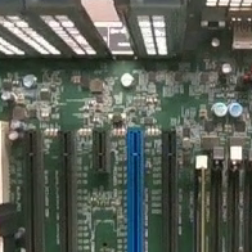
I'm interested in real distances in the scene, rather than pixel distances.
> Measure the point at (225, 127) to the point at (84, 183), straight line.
93 millimeters.
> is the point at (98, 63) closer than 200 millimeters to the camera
Nope.
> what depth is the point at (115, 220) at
310 millimeters.
